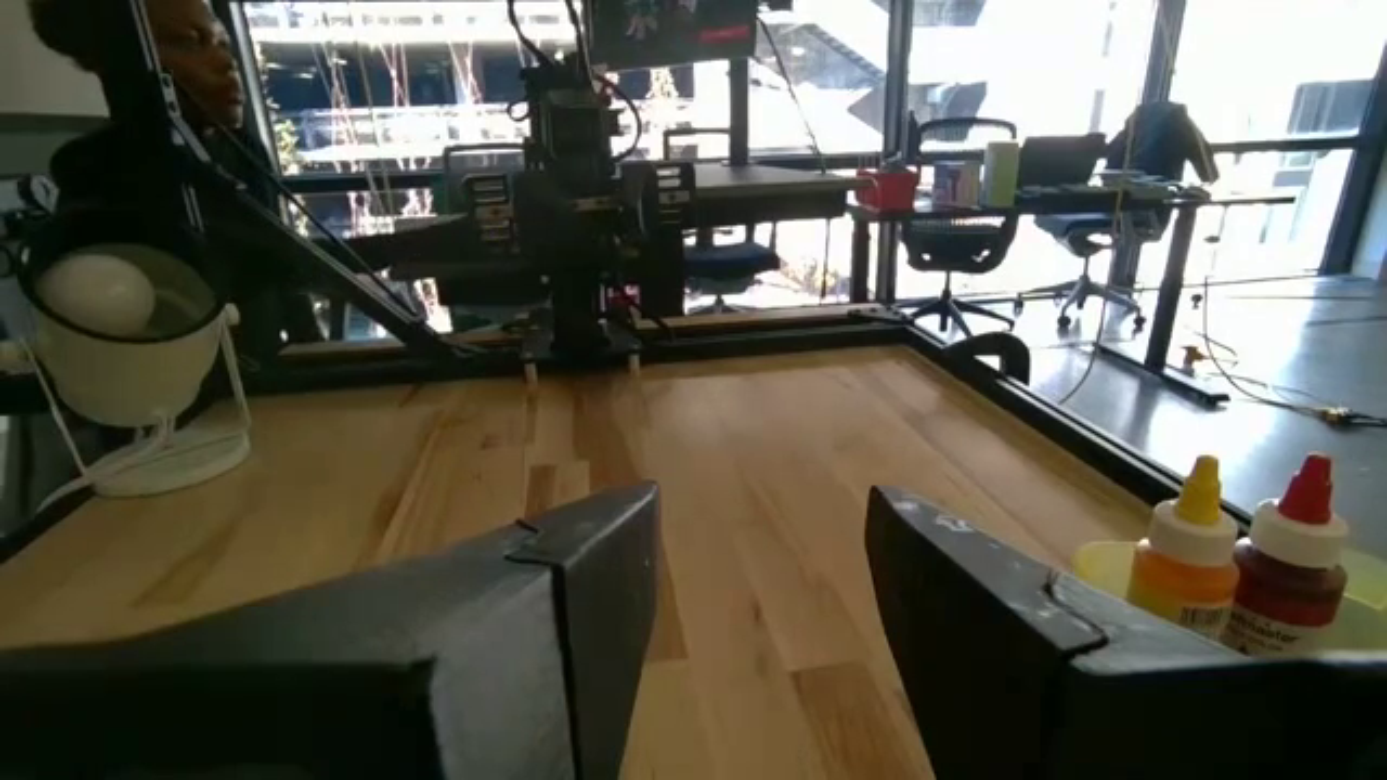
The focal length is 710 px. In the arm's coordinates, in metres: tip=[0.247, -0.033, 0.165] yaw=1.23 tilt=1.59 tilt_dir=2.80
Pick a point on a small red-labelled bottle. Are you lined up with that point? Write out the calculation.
Small red-labelled bottle: at (1292, 581)
Spot straight below the gripper: below the picture
Offset right in the picture ~ 0.203 m
Offset up in the picture ~ 0.125 m
Picture right, in the arm's axes = (cos(yaw), sin(yaw)) = (cos(1.23), sin(1.23)) = (0.334, 0.942)
Picture up, in the arm's axes = (-sin(yaw), cos(yaw)) = (-0.942, 0.334)
Move = offset right * picture right + offset up * picture up = 0.203 * (0.334, 0.942) + 0.125 * (-0.942, 0.334) = (-0.050, 0.233) m
New position = tip + move = (0.247, -0.033) + (-0.050, 0.233) = (0.197, 0.200) m
Length of the move = sqrt((-0.050)**2 + 0.233**2) = 0.238 m
Lined up (within 0.02 m)? 0.238 >= 0.02, so no
